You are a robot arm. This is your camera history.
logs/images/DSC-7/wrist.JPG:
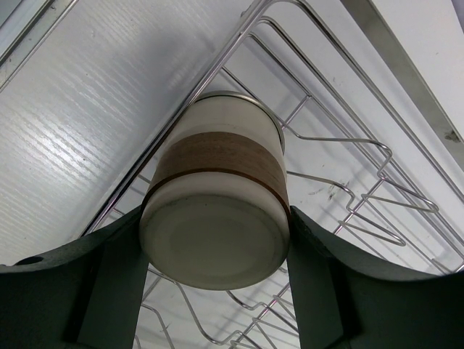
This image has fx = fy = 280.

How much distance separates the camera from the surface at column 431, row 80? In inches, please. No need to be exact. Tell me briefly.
Approximately 10 in.
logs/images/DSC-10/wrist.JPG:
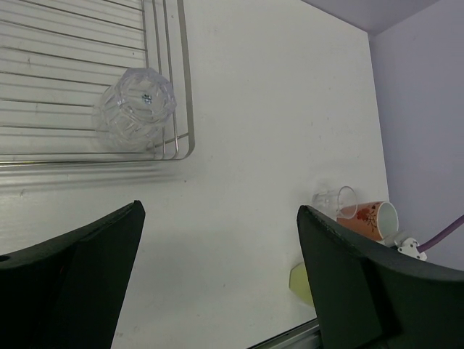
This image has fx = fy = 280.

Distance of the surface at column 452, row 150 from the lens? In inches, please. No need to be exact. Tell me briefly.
Roughly 27 in from the viewpoint.
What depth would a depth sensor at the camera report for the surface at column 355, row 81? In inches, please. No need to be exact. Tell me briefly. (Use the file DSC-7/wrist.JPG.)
Close to 9 in.
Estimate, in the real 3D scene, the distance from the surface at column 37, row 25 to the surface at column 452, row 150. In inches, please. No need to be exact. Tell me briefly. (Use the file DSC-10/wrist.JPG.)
Straight line: 34 in.
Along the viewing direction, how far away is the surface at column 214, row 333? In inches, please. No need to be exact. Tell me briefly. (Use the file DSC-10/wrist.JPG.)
It's roughly 17 in from the lens.
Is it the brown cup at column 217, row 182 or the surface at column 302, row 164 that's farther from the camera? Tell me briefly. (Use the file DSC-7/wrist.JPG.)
The surface at column 302, row 164 sits farther back.
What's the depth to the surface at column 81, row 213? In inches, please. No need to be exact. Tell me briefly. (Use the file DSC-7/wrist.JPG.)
The surface at column 81, row 213 sits about 8 in away.
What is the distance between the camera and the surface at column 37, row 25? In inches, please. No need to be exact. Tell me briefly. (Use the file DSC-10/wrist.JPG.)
The depth is 14 in.
